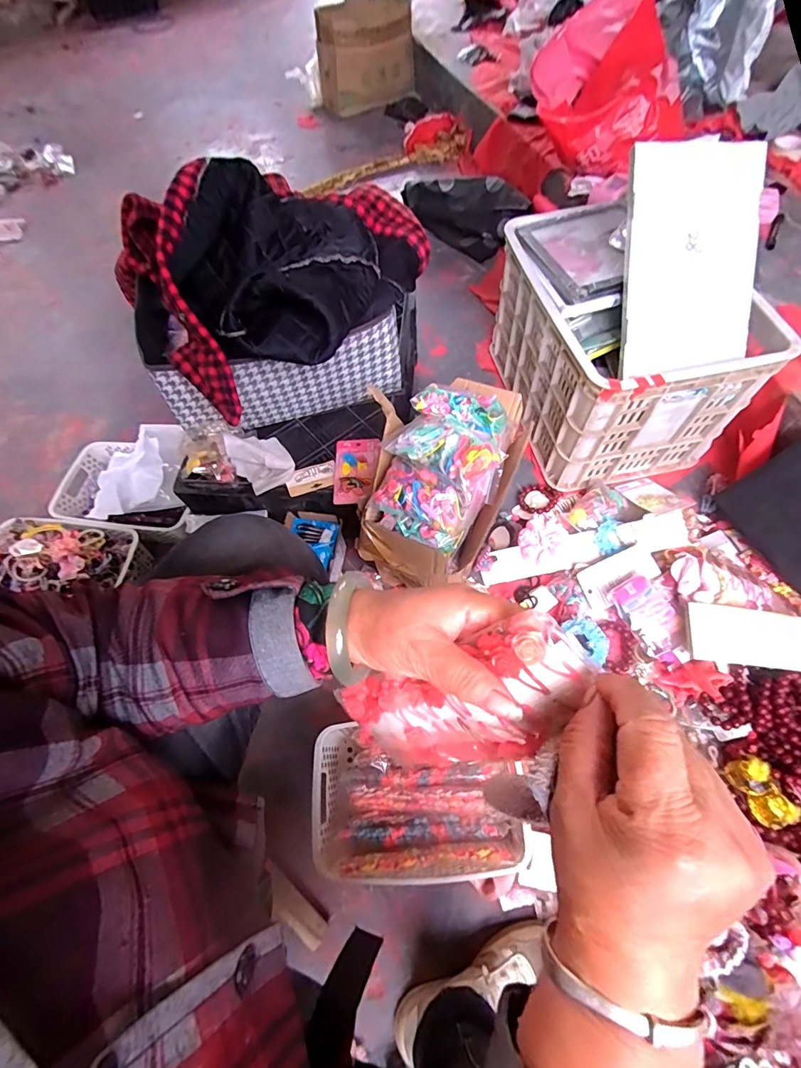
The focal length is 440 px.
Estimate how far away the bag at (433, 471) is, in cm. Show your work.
Edge pixels: (476, 392), (406, 538)
True size ≈ 24.0 cm
Apparent size = sqrt((476 - 406)^2 + (538 - 392)^2) = 162 px
Depth = focal length * true size / apparent size = 440 * 24.0 / 162 = 65.2 cm
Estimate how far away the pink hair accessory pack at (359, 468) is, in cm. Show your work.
Edge pixels: (358, 439), (354, 505)
True size ≈ 11.6 cm
Apparent size = sqrt((358 - 354)^2 + (505 - 439)^2) = 66 px
Depth = focal length * true size / apparent size = 440 * 11.6 / 66 = 77.3 cm
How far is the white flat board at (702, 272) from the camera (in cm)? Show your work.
Edge pixels: (699, 138), (684, 369)
True size ≈ 38.2 cm
Apparent size = sqrt((699 - 684)^2 + (369 - 138)^2) = 231 px
Depth = focal length * true size / apparent size = 440 * 38.2 / 231 = 72.8 cm
